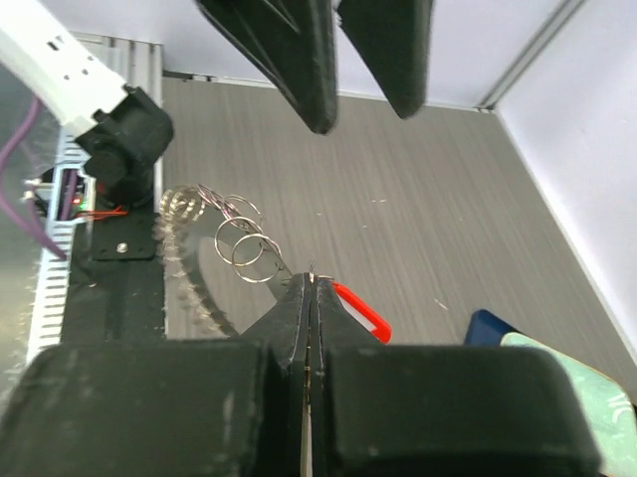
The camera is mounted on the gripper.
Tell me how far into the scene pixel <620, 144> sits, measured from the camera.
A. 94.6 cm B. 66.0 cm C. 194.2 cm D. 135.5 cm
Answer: B.
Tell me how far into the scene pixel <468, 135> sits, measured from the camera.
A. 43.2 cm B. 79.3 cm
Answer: B.
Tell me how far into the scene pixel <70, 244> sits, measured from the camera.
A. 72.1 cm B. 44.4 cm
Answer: B.
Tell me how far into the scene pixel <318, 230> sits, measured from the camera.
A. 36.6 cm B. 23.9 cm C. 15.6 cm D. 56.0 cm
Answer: D.
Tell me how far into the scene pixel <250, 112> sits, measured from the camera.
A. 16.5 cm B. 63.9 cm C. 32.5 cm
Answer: B.
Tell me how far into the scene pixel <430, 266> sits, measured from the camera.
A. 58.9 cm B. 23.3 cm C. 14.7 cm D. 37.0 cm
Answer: A.
